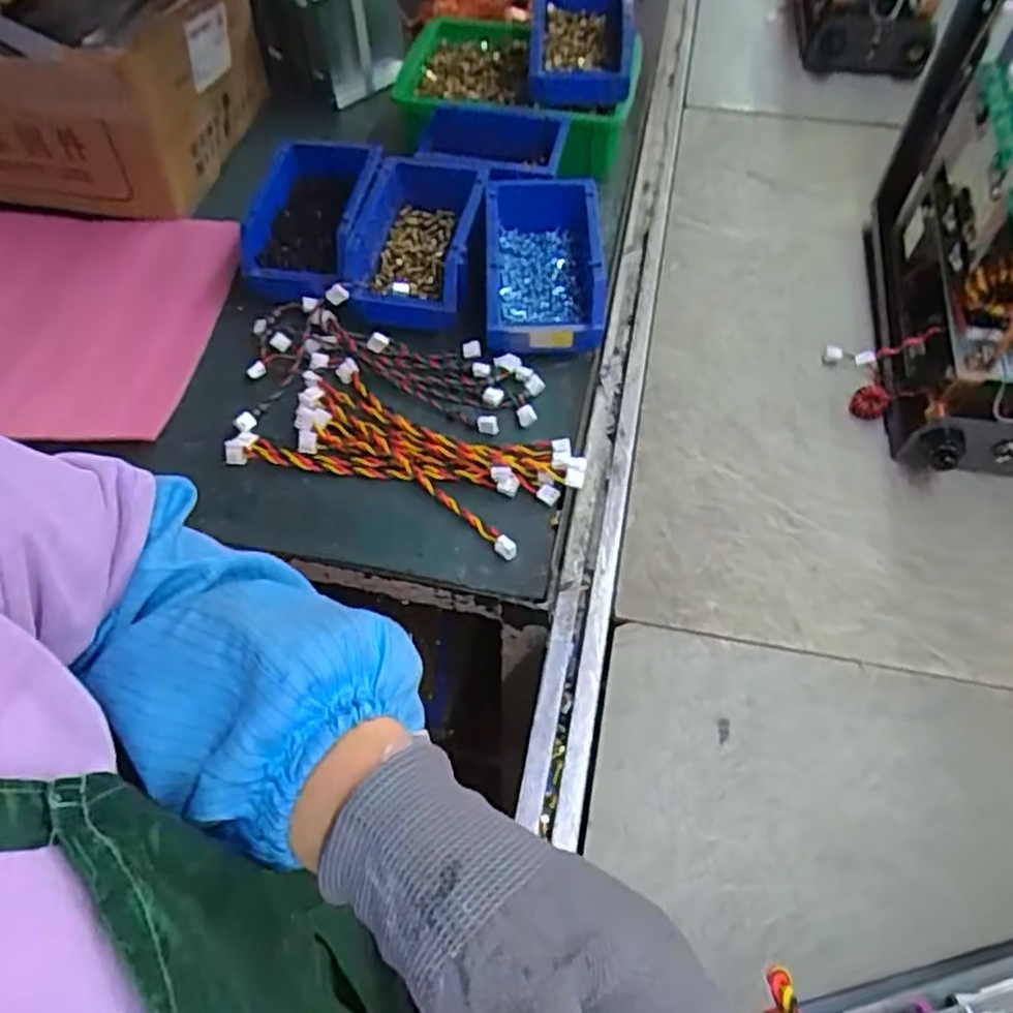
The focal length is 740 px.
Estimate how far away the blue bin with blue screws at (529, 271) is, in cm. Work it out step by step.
Endpoints: (546, 179), (545, 354)
True size: about 16.1 cm
Apparent size = sqrt((546 - 545)^2 + (354 - 179)^2) = 175 px
Distance from the camera = focal length * true size / apparent size = 740 * 16.1 / 175 = 68.1 cm
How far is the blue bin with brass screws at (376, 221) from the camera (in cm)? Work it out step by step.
Endpoints: (428, 158), (390, 328)
True size: about 16.8 cm
Apparent size = sqrt((428 - 390)^2 + (328 - 158)^2) = 174 px
Distance from the camera = focal length * true size / apparent size = 740 * 16.8 / 174 = 71.4 cm
